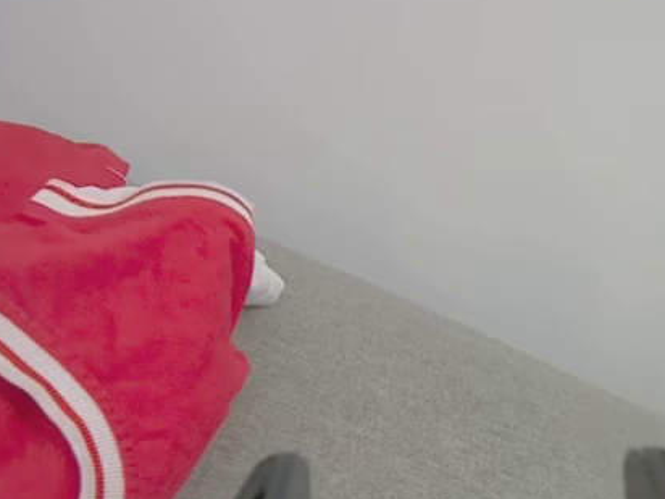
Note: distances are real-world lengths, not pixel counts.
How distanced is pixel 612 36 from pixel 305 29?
0.646 feet

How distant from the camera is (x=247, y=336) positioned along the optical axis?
368 millimetres

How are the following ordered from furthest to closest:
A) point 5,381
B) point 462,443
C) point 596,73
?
point 596,73
point 462,443
point 5,381

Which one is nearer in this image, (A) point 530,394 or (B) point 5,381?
(B) point 5,381

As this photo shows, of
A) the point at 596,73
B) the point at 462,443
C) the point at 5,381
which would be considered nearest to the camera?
the point at 5,381

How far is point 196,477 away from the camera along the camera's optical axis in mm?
282

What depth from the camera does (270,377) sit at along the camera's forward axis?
1.138 feet

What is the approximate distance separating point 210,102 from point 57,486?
0.390 m

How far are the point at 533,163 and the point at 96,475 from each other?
0.410 meters

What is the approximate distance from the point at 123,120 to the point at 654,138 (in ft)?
1.187

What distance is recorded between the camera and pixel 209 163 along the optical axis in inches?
23.30

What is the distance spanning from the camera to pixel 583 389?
0.429 meters

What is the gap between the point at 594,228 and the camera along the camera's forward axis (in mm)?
564

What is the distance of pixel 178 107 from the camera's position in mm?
580

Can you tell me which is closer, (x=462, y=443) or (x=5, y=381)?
(x=5, y=381)

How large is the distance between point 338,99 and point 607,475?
313mm

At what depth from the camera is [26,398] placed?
230mm

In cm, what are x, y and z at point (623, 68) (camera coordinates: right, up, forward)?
(19.0, 11.9, 52.1)

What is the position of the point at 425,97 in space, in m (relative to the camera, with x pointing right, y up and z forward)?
(0.062, 0.100, 0.549)

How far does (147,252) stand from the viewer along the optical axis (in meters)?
0.270

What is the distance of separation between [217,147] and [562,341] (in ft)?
0.949

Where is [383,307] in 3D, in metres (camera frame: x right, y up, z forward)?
(0.027, -0.032, 0.436)
